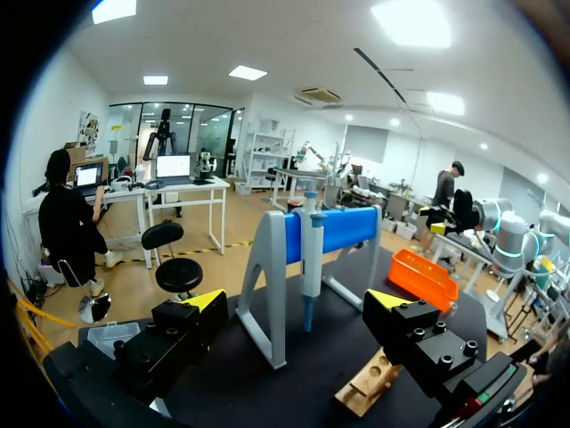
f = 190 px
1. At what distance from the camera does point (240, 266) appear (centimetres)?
178.9 centimetres.
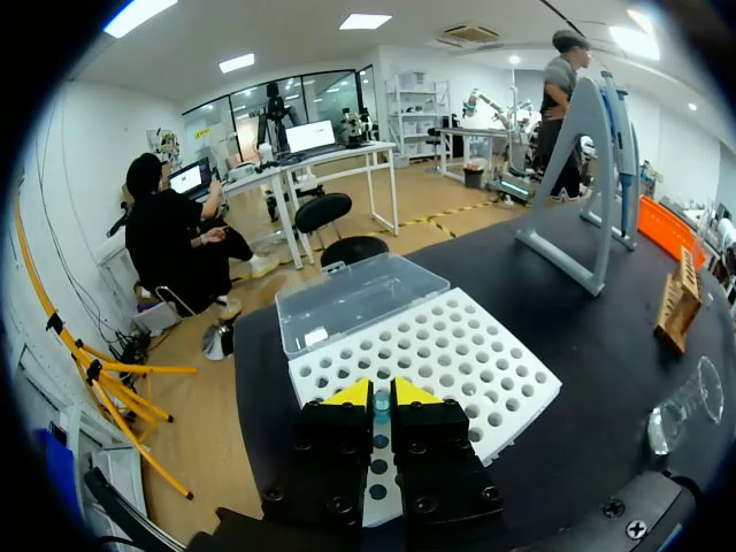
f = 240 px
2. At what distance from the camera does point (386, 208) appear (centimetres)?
243.7 centimetres.
